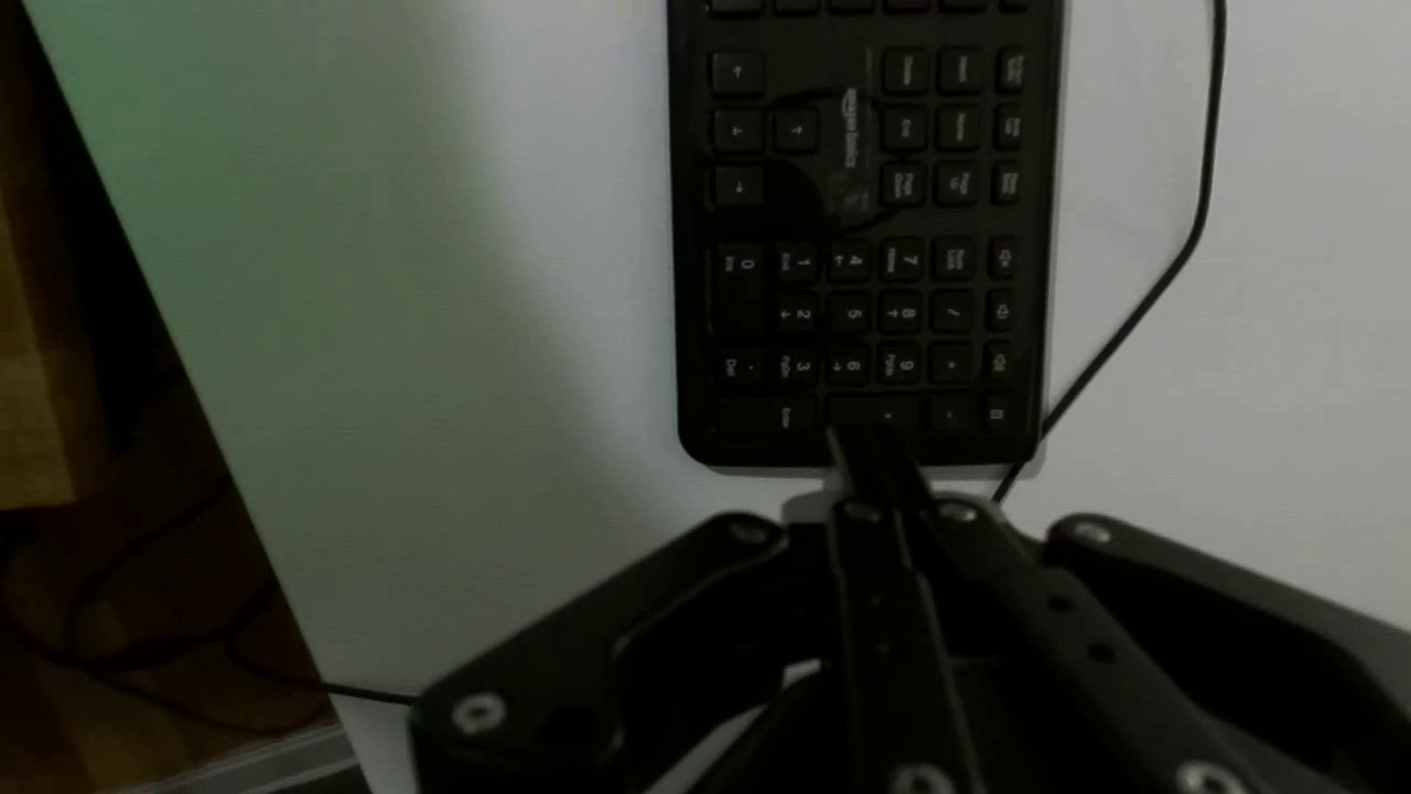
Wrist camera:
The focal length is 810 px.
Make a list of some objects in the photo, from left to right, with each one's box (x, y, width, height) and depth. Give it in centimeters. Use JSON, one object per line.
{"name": "wooden furniture", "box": [0, 0, 110, 511], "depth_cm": 30.1}
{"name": "black keyboard", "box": [669, 0, 394, 466], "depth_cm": 28.7}

